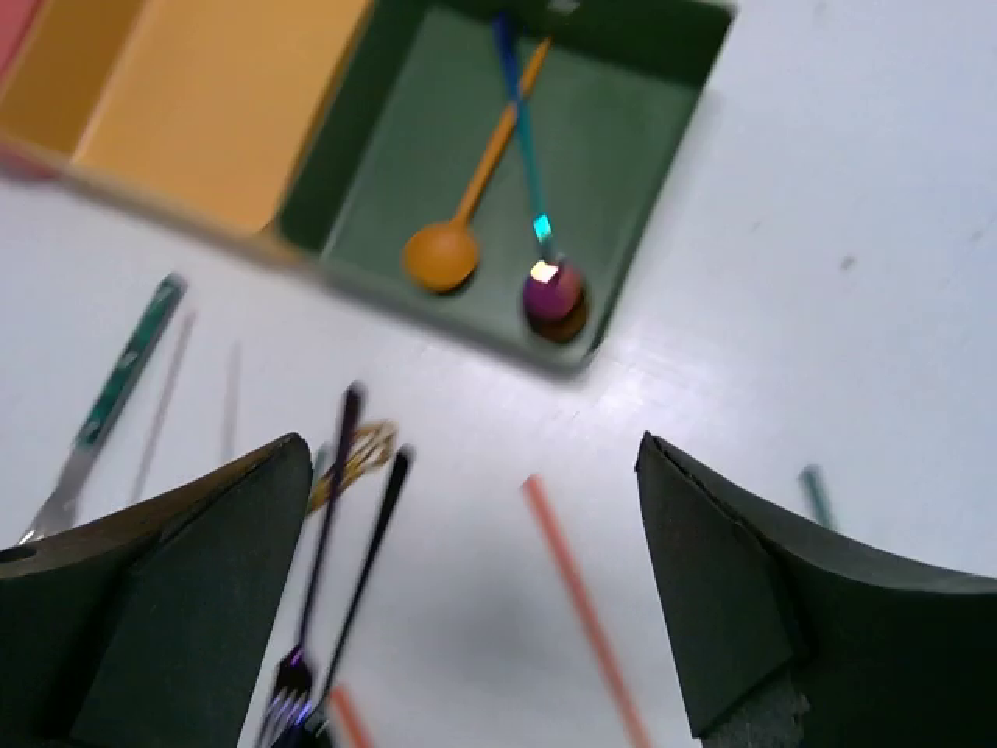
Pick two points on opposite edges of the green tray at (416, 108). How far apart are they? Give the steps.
True size ≈ 18.8 cm
Edges: (348, 72), (654, 196)
Apparent size = √((654 - 348)² + (196 - 72)²) = 330 px
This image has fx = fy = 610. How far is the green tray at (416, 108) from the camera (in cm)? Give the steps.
Distance from the camera = focal length · true size / apparent size = 610 · 18.8 / 330 = 34.8 cm
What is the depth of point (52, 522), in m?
0.367
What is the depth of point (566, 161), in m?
0.370
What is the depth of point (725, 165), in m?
0.363
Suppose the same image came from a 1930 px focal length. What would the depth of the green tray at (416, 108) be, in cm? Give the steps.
Distance from the camera = focal length · true size / apparent size = 1930 · 18.8 / 330 = 110.0 cm
